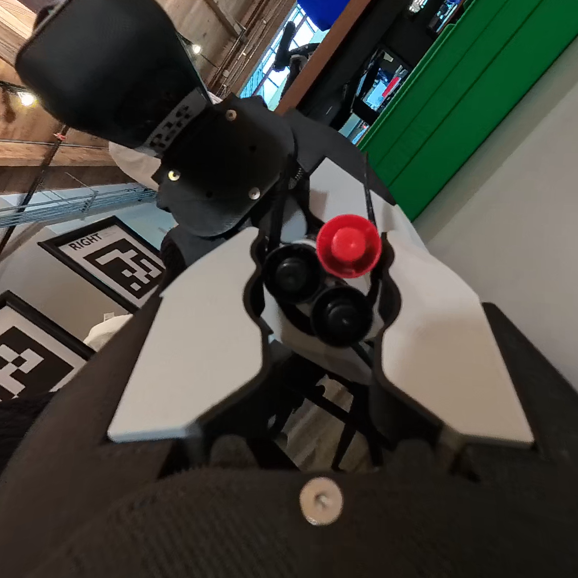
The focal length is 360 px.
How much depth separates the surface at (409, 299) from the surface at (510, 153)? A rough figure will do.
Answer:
19 cm
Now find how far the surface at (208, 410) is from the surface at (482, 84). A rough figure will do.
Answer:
41 cm
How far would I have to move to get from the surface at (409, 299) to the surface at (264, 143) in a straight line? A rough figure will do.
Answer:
12 cm
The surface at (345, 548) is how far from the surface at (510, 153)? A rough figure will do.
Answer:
34 cm
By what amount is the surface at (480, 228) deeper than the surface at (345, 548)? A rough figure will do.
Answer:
21 cm
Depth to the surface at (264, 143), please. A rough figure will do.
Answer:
17 cm
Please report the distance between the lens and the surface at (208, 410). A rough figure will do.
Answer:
7 cm
